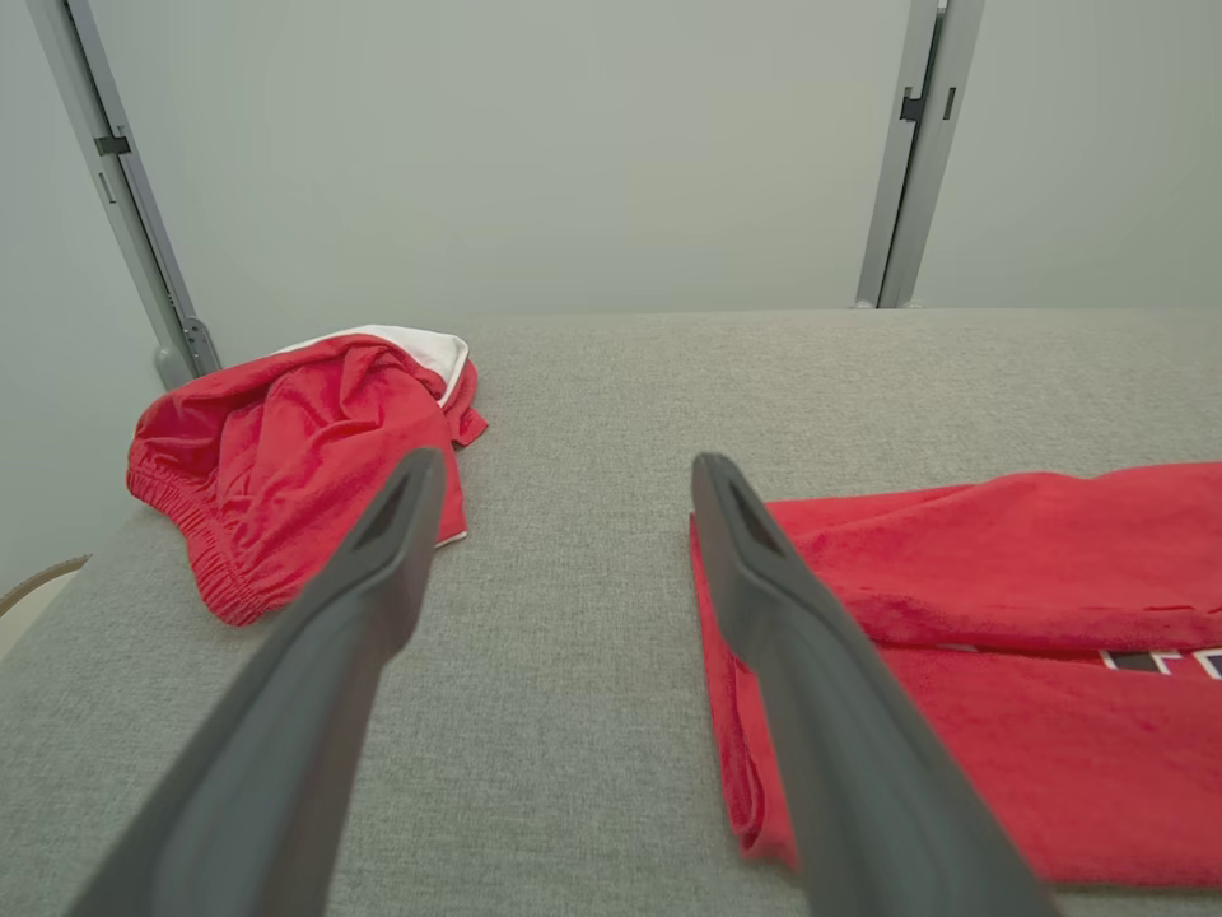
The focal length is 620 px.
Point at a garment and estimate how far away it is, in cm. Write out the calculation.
Pixel: (269, 447)
Edge pixels: (174, 520), (472, 399)
Size in pixels = √((472 - 174)² + (520 - 399)²) = 322 px
Actual size ≈ 17.3 cm
Distance from the camera = focal length · actual size / size in pixels = 620 · 17.3 / 322 = 33.3 cm
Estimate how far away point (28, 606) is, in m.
0.587
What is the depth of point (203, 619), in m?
0.267
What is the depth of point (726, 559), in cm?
8.8
